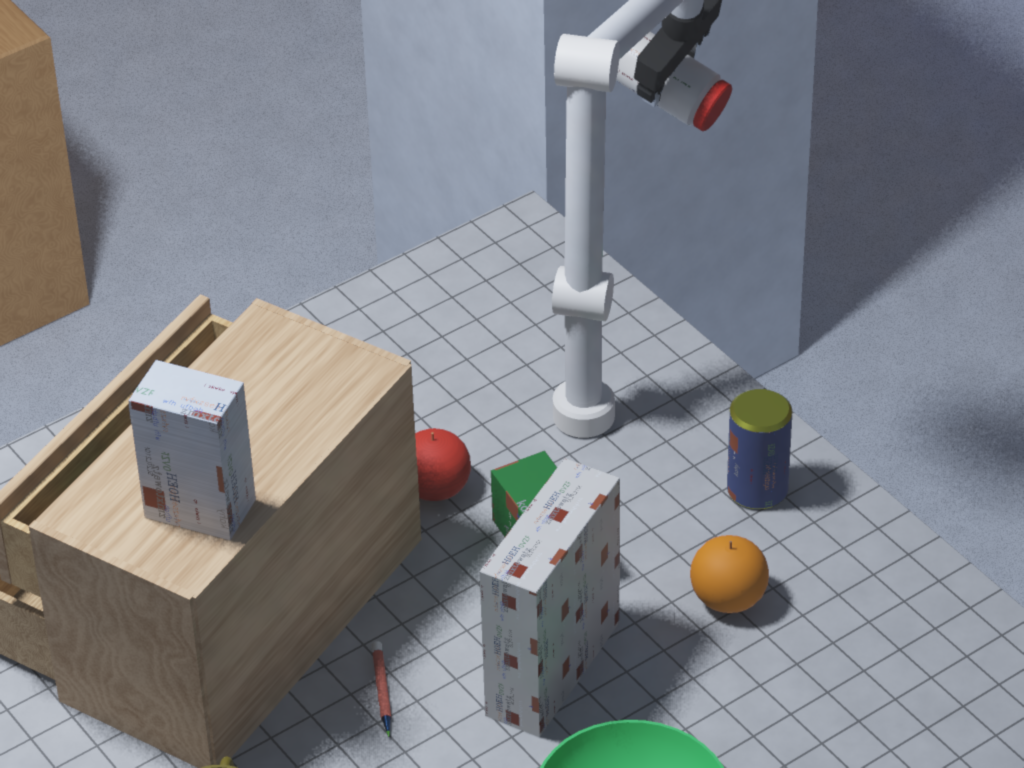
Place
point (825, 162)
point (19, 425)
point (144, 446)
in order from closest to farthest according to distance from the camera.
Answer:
1. point (144, 446)
2. point (19, 425)
3. point (825, 162)

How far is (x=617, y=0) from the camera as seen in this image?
13.574ft

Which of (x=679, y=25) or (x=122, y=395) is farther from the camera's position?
(x=679, y=25)

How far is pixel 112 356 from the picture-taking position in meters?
4.868

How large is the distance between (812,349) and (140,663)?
1.938 metres

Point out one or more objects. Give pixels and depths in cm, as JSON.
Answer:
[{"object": "can", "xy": [759, 448], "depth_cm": 336.4}]

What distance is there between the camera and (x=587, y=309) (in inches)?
133.57

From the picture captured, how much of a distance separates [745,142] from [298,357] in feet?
4.491

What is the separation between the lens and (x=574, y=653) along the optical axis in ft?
10.551

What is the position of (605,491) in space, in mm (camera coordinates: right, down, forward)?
(92, 106, 3157)

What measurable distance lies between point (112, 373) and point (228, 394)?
189.0cm

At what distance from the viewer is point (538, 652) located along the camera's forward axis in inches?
122.76

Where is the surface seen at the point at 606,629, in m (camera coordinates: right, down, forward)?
(0.097, 0.251, 3.283)

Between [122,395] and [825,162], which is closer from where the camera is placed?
[122,395]

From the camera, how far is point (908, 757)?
3174mm

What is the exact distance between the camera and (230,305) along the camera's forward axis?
4.949m

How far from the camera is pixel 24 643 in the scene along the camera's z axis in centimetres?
324.8

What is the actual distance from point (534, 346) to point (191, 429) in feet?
2.412
